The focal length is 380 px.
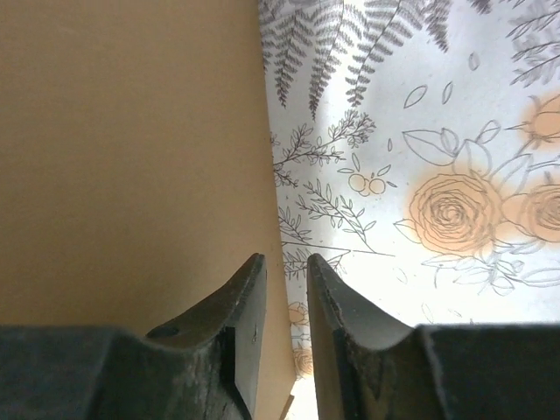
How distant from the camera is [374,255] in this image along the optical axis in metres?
0.203

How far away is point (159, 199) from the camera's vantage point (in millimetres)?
130

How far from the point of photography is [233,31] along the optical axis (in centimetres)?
17.2

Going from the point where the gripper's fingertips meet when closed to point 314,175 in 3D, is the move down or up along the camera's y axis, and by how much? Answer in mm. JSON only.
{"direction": "up", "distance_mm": 39}

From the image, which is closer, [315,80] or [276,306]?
[315,80]

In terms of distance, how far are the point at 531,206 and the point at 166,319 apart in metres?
0.156

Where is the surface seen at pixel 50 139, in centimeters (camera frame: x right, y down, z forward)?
(-5.7, -1.7, 9.4)

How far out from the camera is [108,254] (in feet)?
0.363

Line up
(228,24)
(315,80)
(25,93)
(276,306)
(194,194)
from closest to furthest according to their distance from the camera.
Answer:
(25,93)
(194,194)
(228,24)
(315,80)
(276,306)

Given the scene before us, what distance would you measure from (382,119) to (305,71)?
0.046 meters

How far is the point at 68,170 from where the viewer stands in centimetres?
9.9

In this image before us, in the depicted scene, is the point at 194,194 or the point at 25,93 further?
the point at 194,194

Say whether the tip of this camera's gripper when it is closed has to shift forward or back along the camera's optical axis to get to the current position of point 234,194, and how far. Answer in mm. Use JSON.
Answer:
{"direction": "forward", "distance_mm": 27}

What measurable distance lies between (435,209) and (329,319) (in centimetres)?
11.9

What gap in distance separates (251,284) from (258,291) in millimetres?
16

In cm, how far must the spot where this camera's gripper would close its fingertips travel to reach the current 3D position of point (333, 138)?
7.6

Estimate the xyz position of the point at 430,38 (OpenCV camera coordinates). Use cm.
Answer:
(6.4, -7.2, 15.8)

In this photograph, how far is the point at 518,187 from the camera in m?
0.160

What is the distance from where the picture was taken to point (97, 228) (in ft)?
0.352

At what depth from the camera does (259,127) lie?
0.647 feet

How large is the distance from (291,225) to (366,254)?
4.6 cm

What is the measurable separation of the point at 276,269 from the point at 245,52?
12.0cm

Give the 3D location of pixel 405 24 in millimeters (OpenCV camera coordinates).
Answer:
(54, -79, 161)

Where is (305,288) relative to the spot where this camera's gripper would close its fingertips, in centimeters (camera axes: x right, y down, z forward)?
(1.4, 2.8, 8.3)

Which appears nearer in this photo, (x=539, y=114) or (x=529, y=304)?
(x=539, y=114)

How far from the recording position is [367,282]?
21.0 centimetres

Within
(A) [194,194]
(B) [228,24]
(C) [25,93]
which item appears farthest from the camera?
(B) [228,24]
